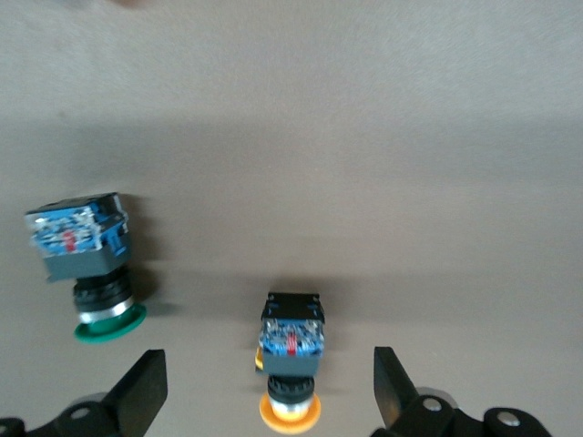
1. Estimate depth: the spot at (95, 72). Reply in plain English.
I'd say 17.7 cm.
2. depth from camera for the spot at (121, 138)
Reply in plain English.
Roughly 18.9 cm from the viewpoint.
3. In this image, which is closer: the spot at (533, 332) or the spot at (280, 161)? Reply in plain English.
The spot at (280, 161) is the nearer one.
4. From the camera, how far is the spot at (423, 287)? Reply in plain English.
I'd say 21.5 cm.
5. Depth to the spot at (359, 307), please. Reply in plain English.
Roughly 22.1 cm from the viewpoint.
